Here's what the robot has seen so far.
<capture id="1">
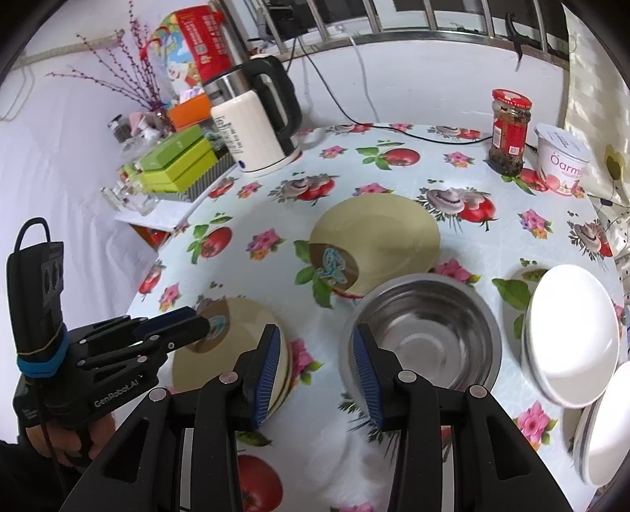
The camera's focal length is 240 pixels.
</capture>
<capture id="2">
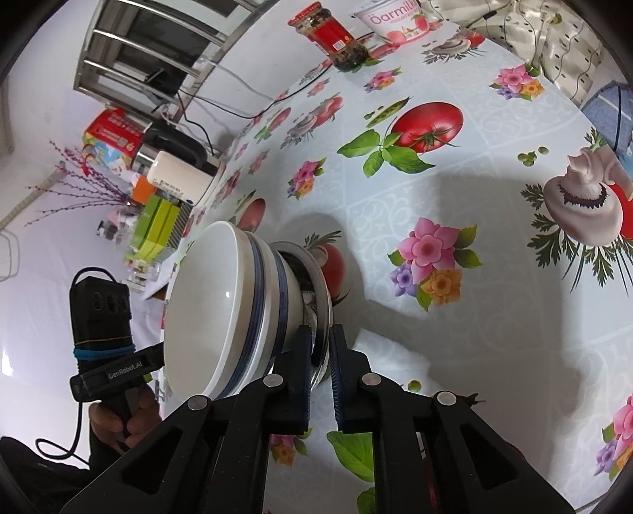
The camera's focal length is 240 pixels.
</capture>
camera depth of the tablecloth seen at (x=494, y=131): 11.7 centimeters.
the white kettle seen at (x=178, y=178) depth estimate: 49.4 centimeters.
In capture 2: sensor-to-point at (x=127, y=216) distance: 89.6 centimeters.
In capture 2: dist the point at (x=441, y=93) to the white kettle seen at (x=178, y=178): 56.5 centimeters.
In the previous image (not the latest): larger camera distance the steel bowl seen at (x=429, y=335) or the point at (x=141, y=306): The point at (x=141, y=306).
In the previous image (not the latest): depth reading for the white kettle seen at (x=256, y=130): 39.7 centimeters.
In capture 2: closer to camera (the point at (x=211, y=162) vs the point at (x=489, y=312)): The point at (x=489, y=312).
